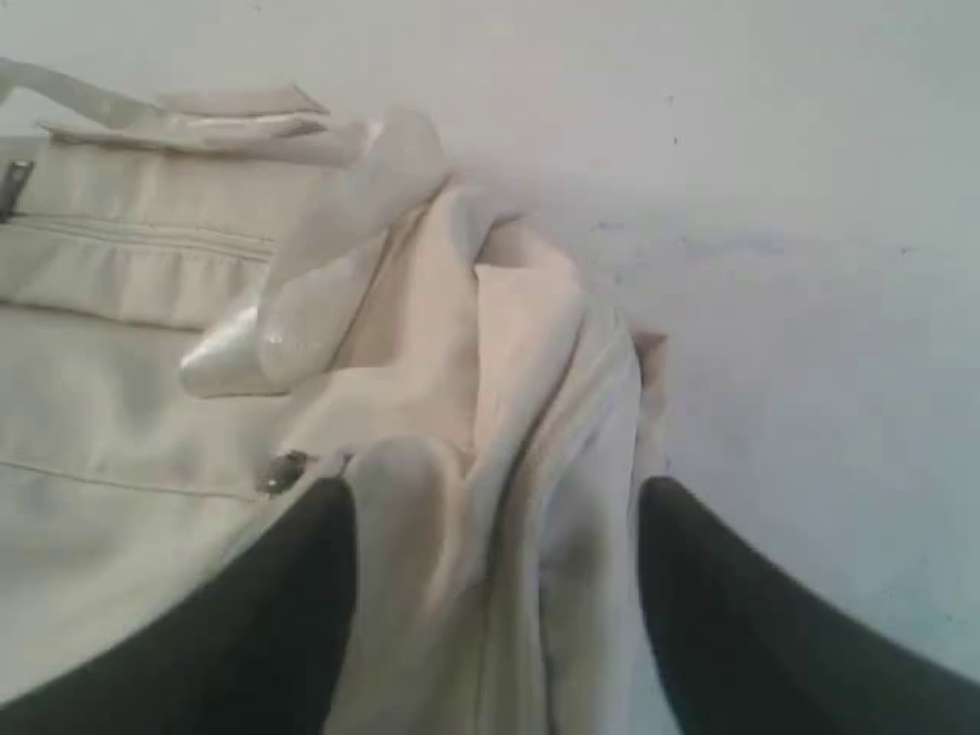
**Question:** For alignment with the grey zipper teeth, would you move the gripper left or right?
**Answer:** The lateral correction needed for the grey zipper teeth is to the left.

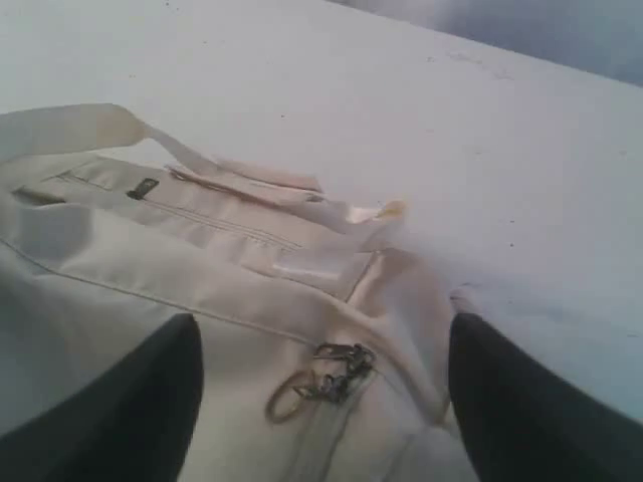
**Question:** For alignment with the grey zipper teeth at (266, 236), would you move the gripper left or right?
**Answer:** The lateral correction needed for the grey zipper teeth at (266, 236) is to the left.

